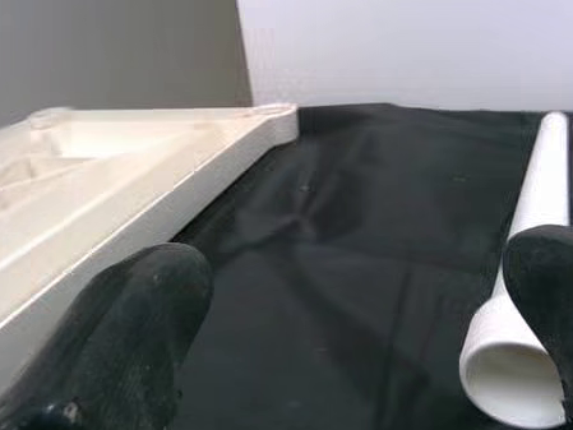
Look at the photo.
The depth of the spot at (499, 185) is 404 millimeters.
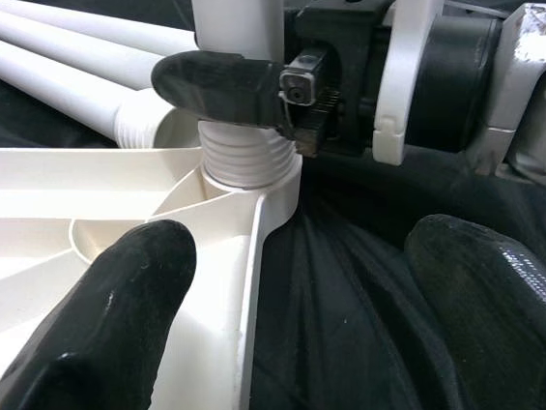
The depth of the spot at (290, 120) is 140 millimeters.
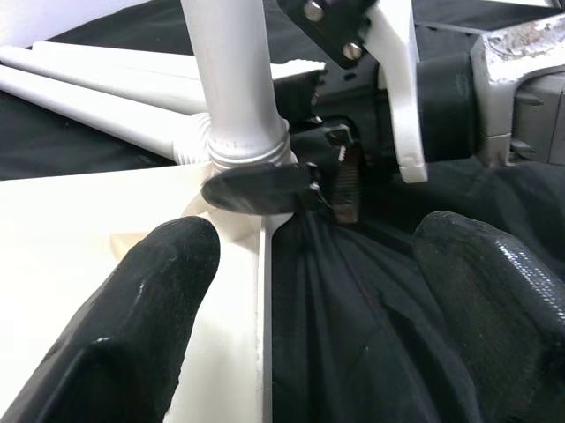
The depth of the spot at (60, 92) is 313 millimeters.
